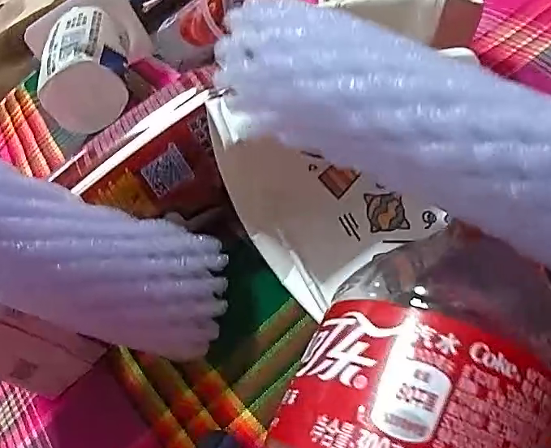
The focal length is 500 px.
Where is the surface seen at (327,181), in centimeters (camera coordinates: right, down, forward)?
(1.6, -1.3, 15.6)

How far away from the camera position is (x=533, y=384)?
0.076 metres

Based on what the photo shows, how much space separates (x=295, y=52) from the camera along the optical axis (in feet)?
0.331

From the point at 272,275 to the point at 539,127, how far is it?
104 millimetres

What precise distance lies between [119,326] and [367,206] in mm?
83

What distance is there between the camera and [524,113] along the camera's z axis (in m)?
0.085

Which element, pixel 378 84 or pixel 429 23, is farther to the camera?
pixel 429 23

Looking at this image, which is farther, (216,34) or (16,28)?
(16,28)

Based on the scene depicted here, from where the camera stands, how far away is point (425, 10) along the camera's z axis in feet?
0.526

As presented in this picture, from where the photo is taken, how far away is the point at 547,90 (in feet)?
0.576

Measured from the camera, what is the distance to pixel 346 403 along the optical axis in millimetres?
80

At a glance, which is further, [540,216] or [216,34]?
[216,34]

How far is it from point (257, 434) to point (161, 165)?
87 millimetres

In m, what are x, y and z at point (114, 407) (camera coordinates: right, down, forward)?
(-0.059, 0.060, 0.161)

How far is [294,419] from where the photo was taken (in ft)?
0.282

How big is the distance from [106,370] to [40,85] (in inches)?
5.60

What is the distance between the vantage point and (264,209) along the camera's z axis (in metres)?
0.160

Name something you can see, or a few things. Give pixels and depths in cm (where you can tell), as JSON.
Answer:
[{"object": "white foam net", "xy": [468, 158]}, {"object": "yogurt pot", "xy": [79, 61], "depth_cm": 21.8}]
